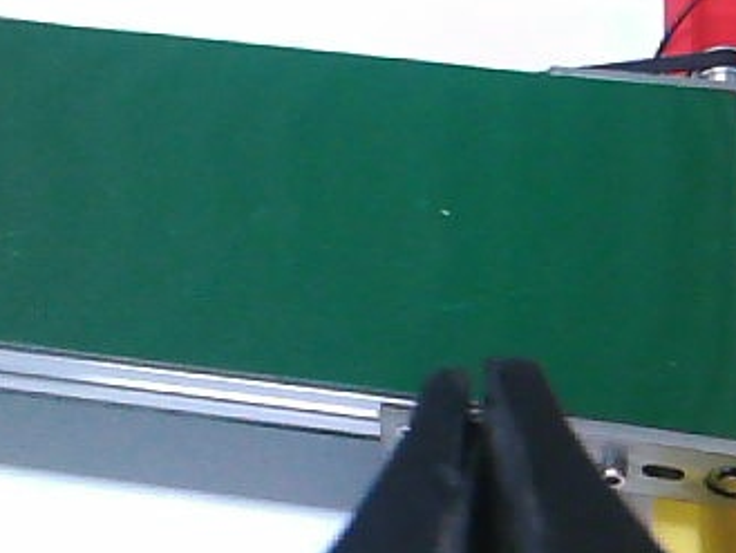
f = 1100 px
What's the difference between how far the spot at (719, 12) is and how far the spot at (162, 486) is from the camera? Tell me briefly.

That's about 141 mm.

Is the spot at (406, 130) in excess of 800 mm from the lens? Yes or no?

no

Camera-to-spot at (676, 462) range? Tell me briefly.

Estimated at 307 mm.

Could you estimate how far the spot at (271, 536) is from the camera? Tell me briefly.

Maybe 373 mm.

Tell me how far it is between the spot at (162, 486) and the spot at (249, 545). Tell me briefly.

Best guess: 38 mm.

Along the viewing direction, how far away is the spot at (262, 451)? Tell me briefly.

It's roughly 391 mm from the lens.

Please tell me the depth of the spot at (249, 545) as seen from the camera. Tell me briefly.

About 371 mm.

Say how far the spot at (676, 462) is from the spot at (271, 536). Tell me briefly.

137 mm or so.

